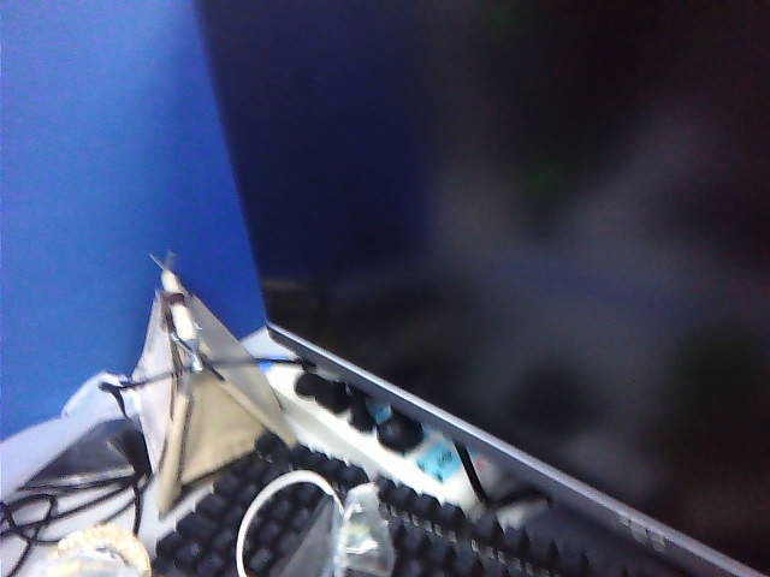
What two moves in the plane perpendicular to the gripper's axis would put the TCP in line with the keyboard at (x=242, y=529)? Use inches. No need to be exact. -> 4 to the left, 10 down
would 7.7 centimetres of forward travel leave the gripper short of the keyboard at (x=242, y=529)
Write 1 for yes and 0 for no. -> 1
